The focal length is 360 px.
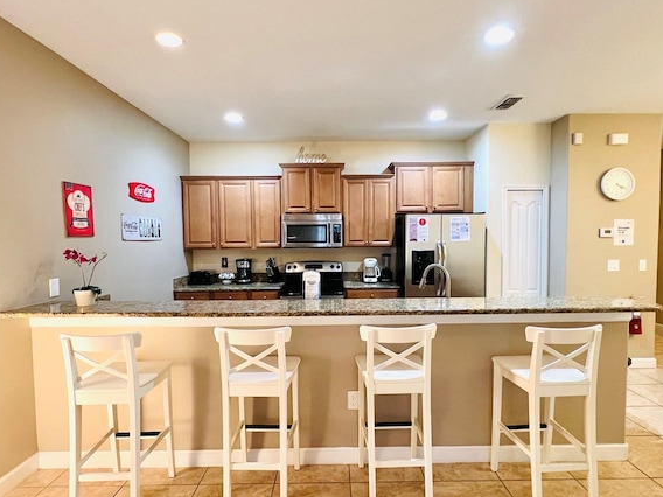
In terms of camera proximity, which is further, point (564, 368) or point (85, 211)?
point (85, 211)

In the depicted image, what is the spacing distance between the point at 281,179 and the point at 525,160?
113 inches

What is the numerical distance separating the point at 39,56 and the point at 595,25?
346cm

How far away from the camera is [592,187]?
12.3 feet

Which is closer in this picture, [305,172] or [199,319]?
[199,319]

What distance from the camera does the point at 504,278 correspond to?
415cm

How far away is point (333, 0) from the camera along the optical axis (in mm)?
1932

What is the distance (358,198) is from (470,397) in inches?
109

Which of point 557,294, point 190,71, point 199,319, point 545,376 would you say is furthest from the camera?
point 557,294

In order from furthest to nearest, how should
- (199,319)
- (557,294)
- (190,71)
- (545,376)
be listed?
(557,294) → (190,71) → (199,319) → (545,376)

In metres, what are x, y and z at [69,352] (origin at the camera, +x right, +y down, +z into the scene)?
(-1.30, 0.52, 1.80)

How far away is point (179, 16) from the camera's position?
6.81ft

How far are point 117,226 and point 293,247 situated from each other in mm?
1992

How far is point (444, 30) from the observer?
219 centimetres

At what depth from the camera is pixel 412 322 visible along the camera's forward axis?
222 centimetres

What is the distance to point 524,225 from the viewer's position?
4144 millimetres

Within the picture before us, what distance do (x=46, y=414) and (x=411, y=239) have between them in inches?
135

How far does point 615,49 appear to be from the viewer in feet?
7.83

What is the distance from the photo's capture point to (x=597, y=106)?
3.48m

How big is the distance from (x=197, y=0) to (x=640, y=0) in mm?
2353

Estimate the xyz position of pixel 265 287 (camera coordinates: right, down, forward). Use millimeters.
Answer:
(-794, 478, 4352)

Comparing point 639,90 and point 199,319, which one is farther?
point 639,90

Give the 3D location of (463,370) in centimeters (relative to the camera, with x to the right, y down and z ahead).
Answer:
(86, 79, 228)
